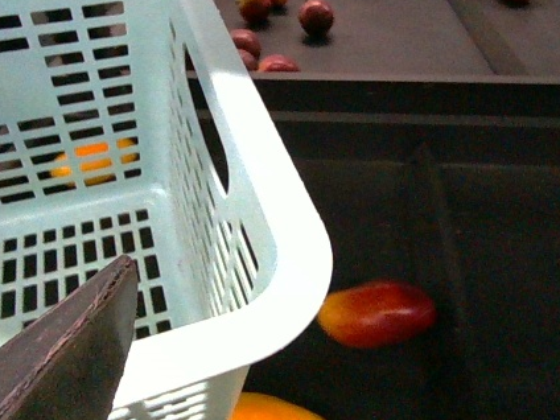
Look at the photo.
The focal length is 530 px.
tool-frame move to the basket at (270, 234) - 0.8 inches left; 1.6 inches down; 2.6 inches forward.
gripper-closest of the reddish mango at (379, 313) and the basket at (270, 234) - The basket.
